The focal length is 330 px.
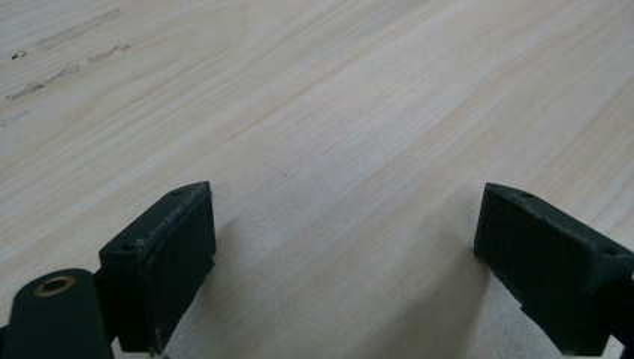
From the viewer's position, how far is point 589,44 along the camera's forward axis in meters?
0.15

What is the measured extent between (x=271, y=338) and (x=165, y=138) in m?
0.08

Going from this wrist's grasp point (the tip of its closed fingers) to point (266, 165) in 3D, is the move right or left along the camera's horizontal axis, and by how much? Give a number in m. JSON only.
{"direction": "left", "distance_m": 0.028}

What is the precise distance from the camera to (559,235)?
0.215 feet

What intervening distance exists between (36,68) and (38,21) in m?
0.03

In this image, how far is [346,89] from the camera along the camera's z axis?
13.6 cm

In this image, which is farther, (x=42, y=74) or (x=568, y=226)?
(x=42, y=74)

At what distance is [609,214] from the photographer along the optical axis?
0.11 m

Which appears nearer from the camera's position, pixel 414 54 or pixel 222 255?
pixel 222 255

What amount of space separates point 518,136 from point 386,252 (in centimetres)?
7.1

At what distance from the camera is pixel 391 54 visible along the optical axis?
0.15 m

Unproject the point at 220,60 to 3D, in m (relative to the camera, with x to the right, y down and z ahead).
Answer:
(-0.043, -0.053, 0.144)

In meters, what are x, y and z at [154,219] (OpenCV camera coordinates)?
(-0.036, 0.009, 0.071)

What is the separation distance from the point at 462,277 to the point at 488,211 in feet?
0.09

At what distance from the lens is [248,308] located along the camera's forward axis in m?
0.10

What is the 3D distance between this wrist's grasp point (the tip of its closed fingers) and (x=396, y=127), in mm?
38

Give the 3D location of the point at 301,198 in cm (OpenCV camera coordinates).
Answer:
(-0.6, 0.6, 11.4)

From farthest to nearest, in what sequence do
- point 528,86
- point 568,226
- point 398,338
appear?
point 528,86 → point 398,338 → point 568,226

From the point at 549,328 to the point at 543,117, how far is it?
0.305ft

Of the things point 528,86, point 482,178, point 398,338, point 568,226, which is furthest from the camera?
point 528,86

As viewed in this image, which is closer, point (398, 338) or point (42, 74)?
point (398, 338)

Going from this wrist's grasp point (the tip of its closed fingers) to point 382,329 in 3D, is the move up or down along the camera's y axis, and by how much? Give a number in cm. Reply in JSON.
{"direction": "down", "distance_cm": 3.7}

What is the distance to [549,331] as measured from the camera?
0.226 feet

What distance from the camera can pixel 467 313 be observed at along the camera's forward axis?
0.317ft

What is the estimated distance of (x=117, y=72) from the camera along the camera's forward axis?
0.464ft

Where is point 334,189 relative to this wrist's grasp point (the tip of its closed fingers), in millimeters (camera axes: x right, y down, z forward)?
(-4, -4, 2)

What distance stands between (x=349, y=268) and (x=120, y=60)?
0.13 metres
